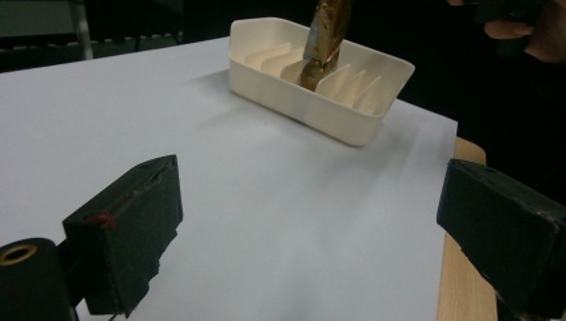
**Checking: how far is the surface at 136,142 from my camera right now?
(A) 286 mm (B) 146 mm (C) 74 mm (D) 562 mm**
A

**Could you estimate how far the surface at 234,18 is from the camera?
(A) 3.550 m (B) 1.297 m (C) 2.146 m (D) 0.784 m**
B

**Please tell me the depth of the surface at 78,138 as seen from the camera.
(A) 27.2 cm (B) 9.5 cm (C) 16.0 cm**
A

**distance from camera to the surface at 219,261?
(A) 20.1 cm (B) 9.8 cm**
A

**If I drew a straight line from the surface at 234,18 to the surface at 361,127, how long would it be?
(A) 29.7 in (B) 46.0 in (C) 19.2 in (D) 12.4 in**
B

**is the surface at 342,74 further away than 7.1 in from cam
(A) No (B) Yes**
B

